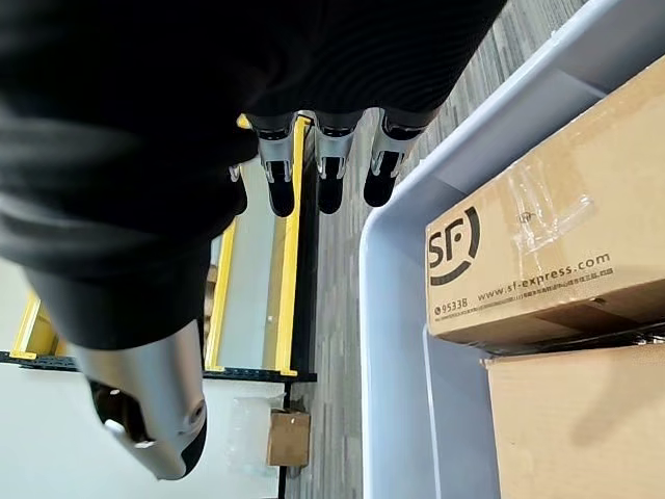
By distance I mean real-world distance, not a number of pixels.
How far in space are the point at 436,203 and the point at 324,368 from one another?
0.890m

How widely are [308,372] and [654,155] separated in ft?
3.795

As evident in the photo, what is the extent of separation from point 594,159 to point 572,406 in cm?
15.6

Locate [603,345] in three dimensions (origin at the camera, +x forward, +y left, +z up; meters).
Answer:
(0.231, -0.202, -0.057)

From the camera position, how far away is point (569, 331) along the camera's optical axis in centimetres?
22.6

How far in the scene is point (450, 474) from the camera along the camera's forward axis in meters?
0.286

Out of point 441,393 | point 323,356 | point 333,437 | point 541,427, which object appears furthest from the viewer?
point 323,356

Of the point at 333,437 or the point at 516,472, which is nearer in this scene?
the point at 516,472

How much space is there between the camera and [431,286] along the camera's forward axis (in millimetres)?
291

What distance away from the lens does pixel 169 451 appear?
78 mm

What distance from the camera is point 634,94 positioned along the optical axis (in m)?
0.180

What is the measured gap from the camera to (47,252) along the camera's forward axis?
4.9 centimetres

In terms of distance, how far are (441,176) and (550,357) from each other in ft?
0.529

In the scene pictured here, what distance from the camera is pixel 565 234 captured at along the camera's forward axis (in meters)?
0.200

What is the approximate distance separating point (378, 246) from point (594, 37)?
218 millimetres

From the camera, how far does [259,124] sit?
123mm

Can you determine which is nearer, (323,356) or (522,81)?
(522,81)

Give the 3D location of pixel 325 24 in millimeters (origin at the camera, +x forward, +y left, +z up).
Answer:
(62, -2, 45)

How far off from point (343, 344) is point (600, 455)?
838 mm

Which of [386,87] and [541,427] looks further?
[541,427]

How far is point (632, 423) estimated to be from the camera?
181mm

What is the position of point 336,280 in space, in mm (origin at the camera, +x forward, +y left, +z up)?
(1144, -67, -52)

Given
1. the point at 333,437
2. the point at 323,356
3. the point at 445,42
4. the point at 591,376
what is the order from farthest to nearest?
1. the point at 323,356
2. the point at 333,437
3. the point at 591,376
4. the point at 445,42
